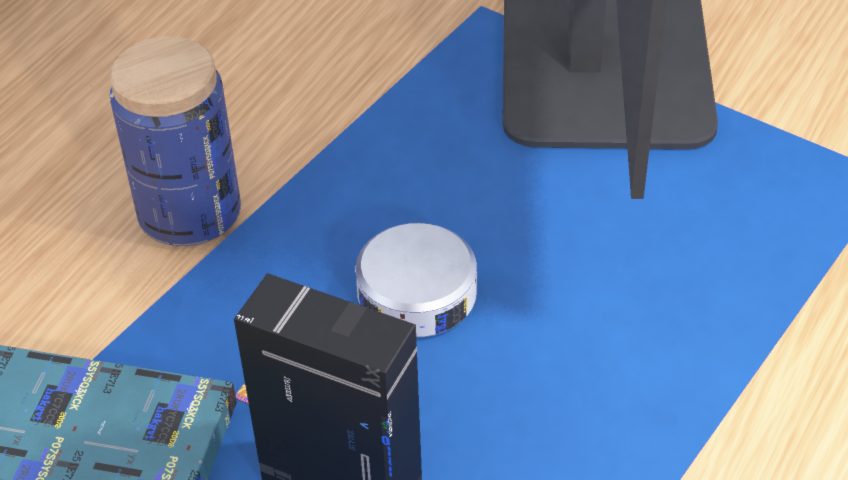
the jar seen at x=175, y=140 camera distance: 1025 mm
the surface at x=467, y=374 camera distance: 1017 mm
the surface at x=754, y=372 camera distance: 1012 mm
